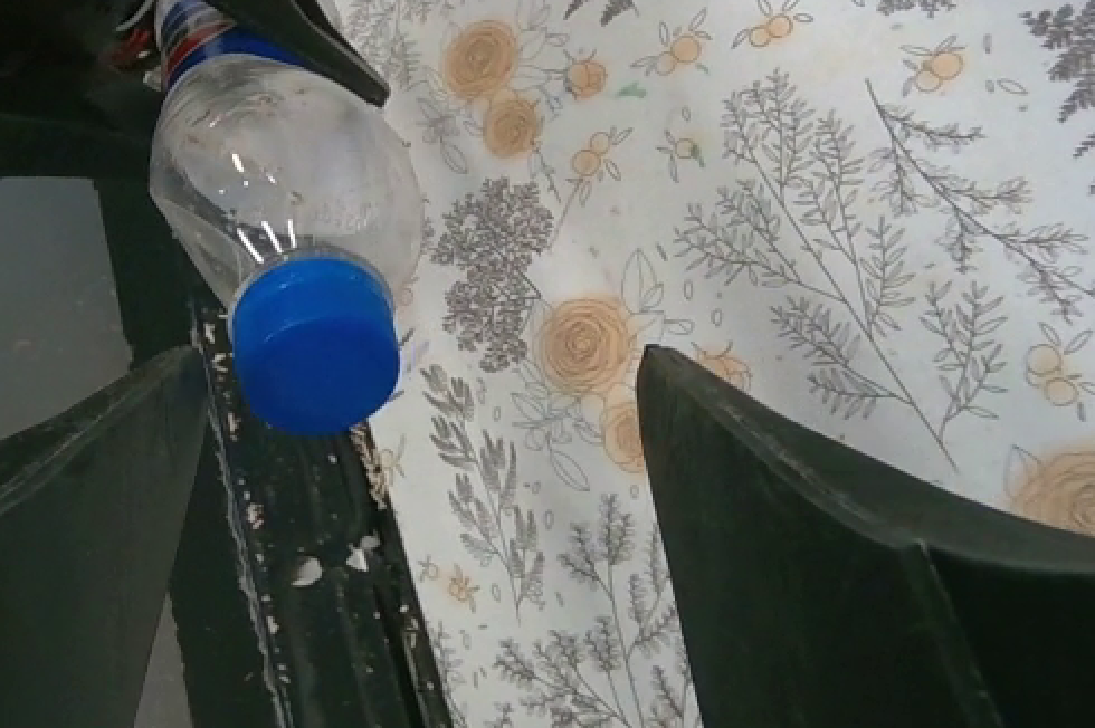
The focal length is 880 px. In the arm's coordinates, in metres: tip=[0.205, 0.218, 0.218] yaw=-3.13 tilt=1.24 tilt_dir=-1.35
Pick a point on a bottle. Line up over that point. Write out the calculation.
Bottle: pixel (282, 177)
Where the gripper would land: (723, 456)
Offset right in the image ≈ -0.034 m
Offset up in the image ≈ 0.041 m
Image right, in the arm's axes = (cos(yaw), sin(yaw)) = (cos(-3.13), sin(-3.13)) = (-1.000, -0.012)
Image up, in the arm's axes = (-sin(yaw), cos(yaw)) = (0.012, -1.000)
Move = offset right · image right + offset up · image up = -0.034 · (-1.000, -0.012) + 0.041 · (0.012, -1.000) = (0.034, -0.041) m
Goal = tip + move = (0.205, 0.218) + (0.034, -0.041) = (0.239, 0.177) m
Length of the move = √(0.034² + (-0.041)²) = 0.053 m
Lined up before moving (within 0.02 m)? 0.053 ≥ 0.02, so no
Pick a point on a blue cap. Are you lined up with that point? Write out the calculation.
Blue cap: pixel (311, 322)
Where the gripper would land: (723, 456)
Offset right in the image ≈ -0.017 m
Offset up in the image ≈ 0.007 m
Image right, in the arm's axes = (cos(yaw), sin(yaw)) = (cos(-3.13), sin(-3.13)) = (-1.000, -0.012)
Image up, in the arm's axes = (-sin(yaw), cos(yaw)) = (0.012, -1.000)
Move = offset right · image right + offset up · image up = -0.017 · (-1.000, -0.012) + 0.007 · (0.012, -1.000) = (0.017, -0.007) m
Goal = tip + move = (0.205, 0.218) + (0.017, -0.007) = (0.222, 0.211) m
Length of the move = √(0.017² + (-0.007)²) = 0.018 m
Lined up (within 0.02 m)? 0.018 < 0.02, so yes
